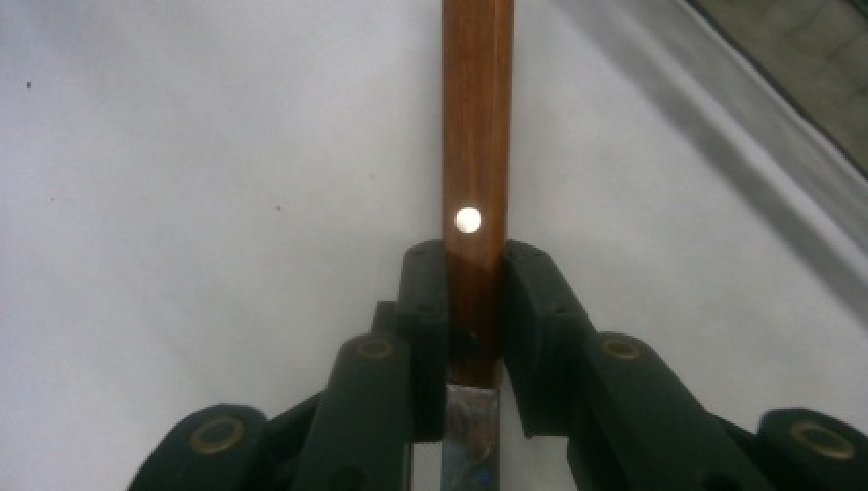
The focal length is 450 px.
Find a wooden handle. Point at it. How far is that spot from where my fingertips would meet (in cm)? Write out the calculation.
Where the fingertips would meet: at (468, 271), depth ≈ 11.2 cm
Wooden handle: at (486, 97), depth ≈ 8.0 cm
Ahead = object depth - fingertip depth = 8.0 - 11.2 = -3.2 cm
Right of the fingertips ≈ 0.1 cm
Down from the fingertips ≈ -3.3 cm
Distance = √(ahead² + right² + down²) = √((-3.2)² + 0.1² + (-3.3)²) = 4.6 cm
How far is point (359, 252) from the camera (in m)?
0.121
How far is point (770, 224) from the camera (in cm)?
11.2
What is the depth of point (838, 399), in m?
0.110
